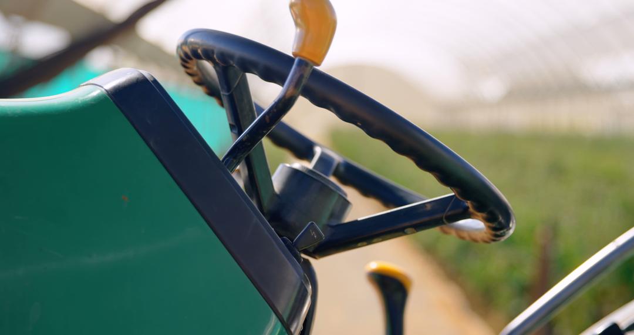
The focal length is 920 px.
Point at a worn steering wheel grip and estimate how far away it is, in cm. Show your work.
Pixel: (364, 120)
Opposite edges: (187, 32), (514, 220)
Apparent span = sqrt((514 - 187)**2 + (220 - 32)**2) = 377 px
Real span ~ 35.4 cm
Distance from the camera = focal length * real span / apparent span = 920 * 35.4 / 377 = 86.4 cm
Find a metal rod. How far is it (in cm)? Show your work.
Pixel: (390, 224)
Opposite edges: (303, 251), (465, 203)
Apparent span = sqrt((465 - 303)**2 + (251 - 203)**2) = 169 px
Real span ~ 17.6 cm
Distance from the camera = focal length * real span / apparent span = 920 * 17.6 / 169 = 95.8 cm
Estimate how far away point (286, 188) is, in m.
0.954
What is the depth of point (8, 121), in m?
0.779
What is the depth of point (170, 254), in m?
0.772
